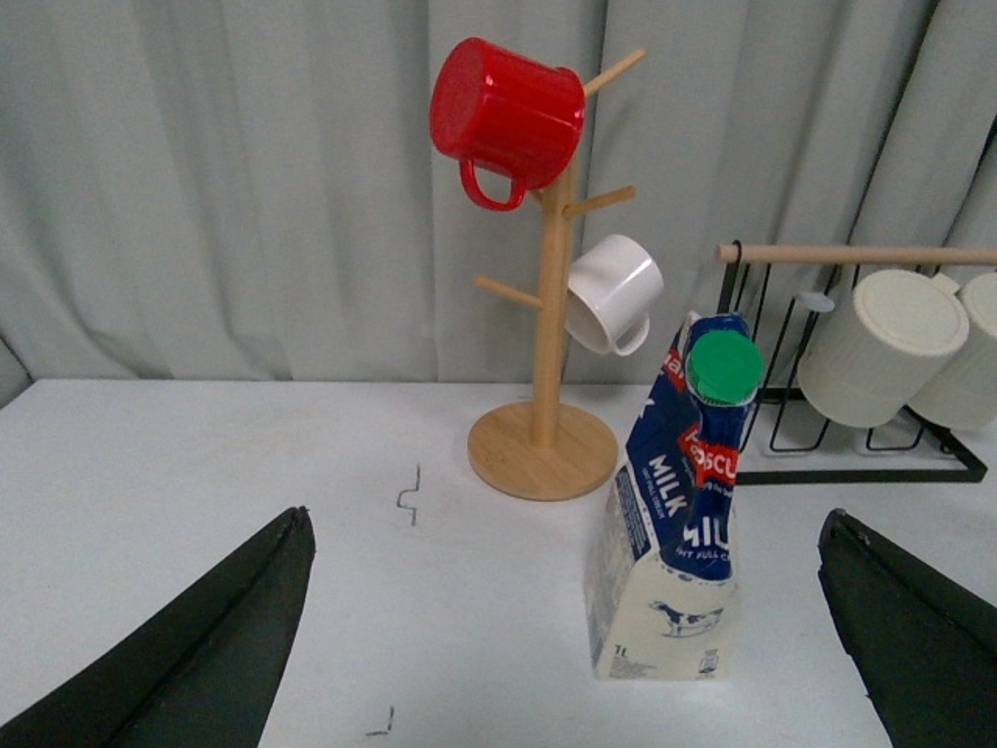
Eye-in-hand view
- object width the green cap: 3.0 centimetres
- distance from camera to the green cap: 25.8 centimetres
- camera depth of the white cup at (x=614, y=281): 45.6 centimetres
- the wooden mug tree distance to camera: 51.4 centimetres
